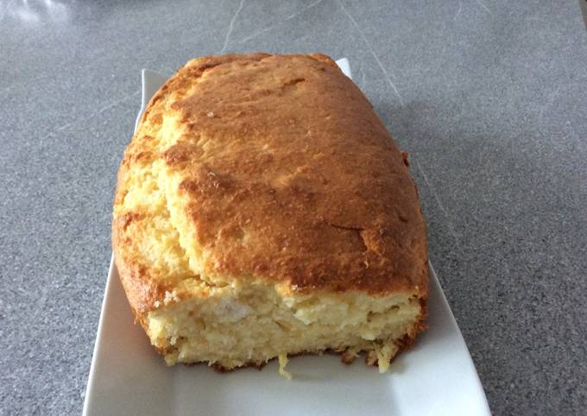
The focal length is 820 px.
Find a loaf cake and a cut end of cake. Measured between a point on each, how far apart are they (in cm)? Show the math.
Loaf cake: at (268, 217), depth: about 32.8 cm
Cut end of cake: at (281, 324), depth: about 33.4 cm
Difference across the image: about 4.4 cm
Depth difference = 33.4 - 32.8 = 0.6 cm
Total distance = sqrt(difference across the image^2 + depth difference^2) = sqrt(4.4^2 + 0.6^2) = 4.4 cm
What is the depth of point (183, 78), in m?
0.414
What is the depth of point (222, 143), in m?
0.358
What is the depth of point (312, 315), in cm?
32.4
